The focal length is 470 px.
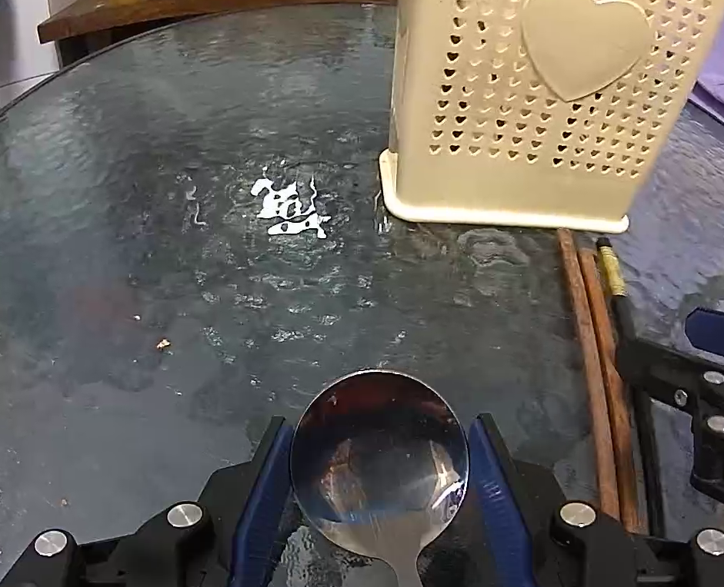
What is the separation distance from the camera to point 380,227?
21.4 cm

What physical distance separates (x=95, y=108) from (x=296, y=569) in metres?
0.340

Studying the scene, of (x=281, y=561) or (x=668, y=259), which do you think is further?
(x=668, y=259)

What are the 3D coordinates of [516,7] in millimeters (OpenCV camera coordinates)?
(54, -102, 139)

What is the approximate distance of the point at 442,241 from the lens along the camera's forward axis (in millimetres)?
210

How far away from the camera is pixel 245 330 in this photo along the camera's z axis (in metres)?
0.170

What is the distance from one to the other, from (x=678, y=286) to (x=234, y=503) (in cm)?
22.5

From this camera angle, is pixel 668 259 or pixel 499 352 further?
pixel 668 259

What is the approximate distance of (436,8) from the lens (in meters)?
0.142

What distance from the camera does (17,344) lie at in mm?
157

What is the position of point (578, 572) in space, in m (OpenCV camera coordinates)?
(0.035, 0.046, 0.061)

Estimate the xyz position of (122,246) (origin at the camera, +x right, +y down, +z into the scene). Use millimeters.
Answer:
(-110, -22, 197)

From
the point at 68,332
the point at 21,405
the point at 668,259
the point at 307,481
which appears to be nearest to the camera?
the point at 307,481

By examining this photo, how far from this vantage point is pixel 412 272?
195mm

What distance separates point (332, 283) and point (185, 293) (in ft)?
0.197

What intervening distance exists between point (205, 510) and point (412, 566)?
5.3 cm

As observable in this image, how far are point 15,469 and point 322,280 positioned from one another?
0.141 meters

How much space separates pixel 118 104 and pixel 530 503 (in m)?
0.359

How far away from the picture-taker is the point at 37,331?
0.162 meters

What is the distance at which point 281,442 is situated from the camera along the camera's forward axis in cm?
10.6

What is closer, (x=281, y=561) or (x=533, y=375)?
(x=281, y=561)

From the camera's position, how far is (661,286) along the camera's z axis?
0.202 meters

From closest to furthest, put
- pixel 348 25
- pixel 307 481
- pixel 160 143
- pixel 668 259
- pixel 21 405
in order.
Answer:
1. pixel 307 481
2. pixel 21 405
3. pixel 668 259
4. pixel 160 143
5. pixel 348 25
